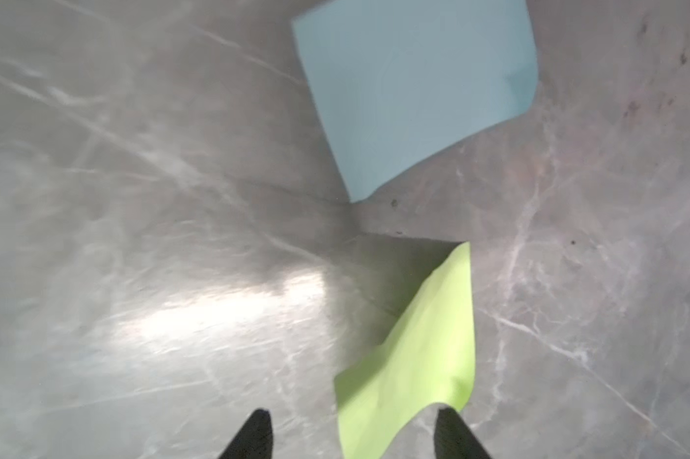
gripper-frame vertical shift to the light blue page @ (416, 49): up: 9.1cm
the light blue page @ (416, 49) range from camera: 10.4cm
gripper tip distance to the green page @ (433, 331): 5.9cm
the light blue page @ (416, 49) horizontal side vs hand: right
